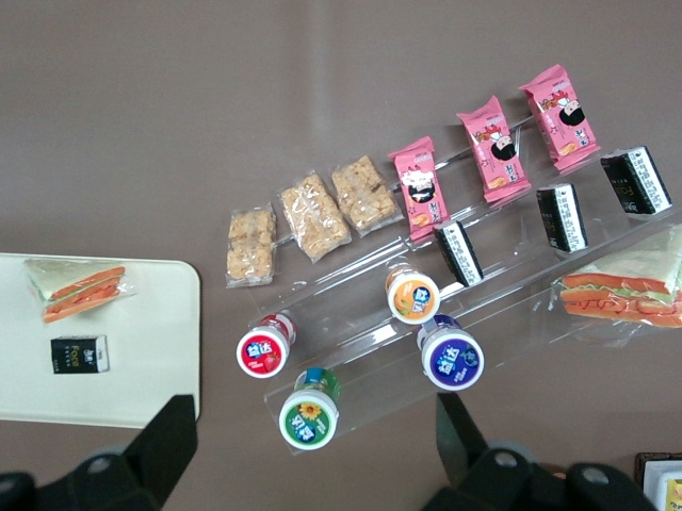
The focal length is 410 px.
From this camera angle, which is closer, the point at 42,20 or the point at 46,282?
the point at 46,282

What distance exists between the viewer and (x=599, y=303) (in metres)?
0.404

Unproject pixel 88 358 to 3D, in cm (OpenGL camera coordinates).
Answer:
(-38.5, -15.4, -61.1)

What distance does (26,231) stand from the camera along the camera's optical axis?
62.9cm

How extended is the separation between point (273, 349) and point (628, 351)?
51.4cm

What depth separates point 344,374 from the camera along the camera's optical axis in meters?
0.622

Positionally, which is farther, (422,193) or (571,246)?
(422,193)

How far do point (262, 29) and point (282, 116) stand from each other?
0.416ft

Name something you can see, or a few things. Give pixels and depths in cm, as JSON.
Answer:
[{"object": "green gum", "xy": [310, 416], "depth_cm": 38.7}]

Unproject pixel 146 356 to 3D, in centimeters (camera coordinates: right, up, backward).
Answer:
(-31.0, -15.6, -63.4)

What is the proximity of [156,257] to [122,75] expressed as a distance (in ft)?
0.897

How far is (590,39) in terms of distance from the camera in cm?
56.0

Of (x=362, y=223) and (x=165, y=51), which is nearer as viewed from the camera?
(x=362, y=223)

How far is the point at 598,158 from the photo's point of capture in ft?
1.768

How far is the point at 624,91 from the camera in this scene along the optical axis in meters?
0.563

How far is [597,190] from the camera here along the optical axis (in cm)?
57.3

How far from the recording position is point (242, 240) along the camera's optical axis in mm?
575

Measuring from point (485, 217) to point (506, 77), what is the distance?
19.8 cm
